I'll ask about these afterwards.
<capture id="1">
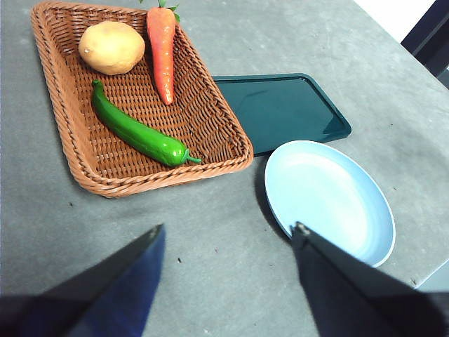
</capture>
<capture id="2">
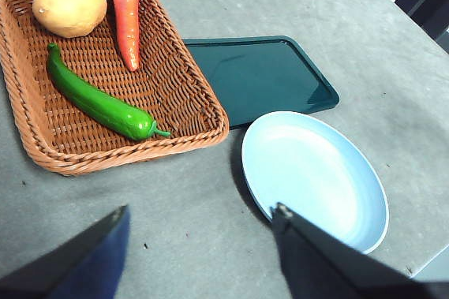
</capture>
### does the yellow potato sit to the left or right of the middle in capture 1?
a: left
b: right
a

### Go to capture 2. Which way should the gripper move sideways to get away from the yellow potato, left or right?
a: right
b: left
a

